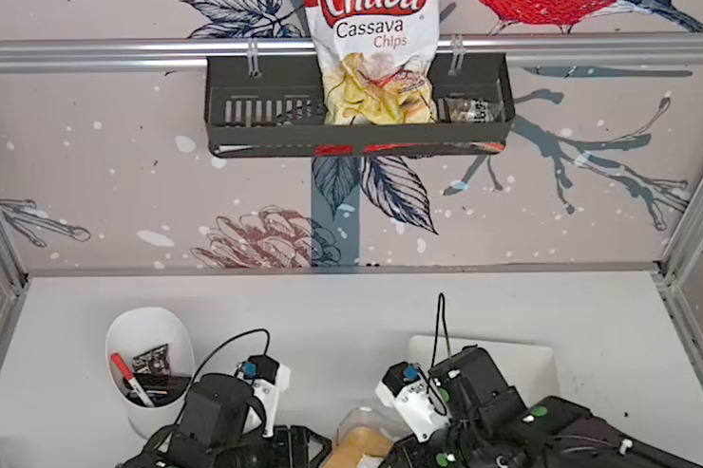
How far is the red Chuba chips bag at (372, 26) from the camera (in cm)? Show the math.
Real size ~ 15.4 cm
Endpoints: (309, 26), (435, 26)
Size in pixels = 435 - 309 = 126 px
Focal length ~ 690 px
Distance = focal length * real size / size in pixels = 690 * 15.4 / 126 = 84.3 cm
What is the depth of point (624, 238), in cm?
124.6
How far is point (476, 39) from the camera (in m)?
0.938
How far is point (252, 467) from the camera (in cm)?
74.2
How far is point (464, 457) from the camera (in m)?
0.731
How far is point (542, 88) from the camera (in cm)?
104.2
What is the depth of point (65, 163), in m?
1.111
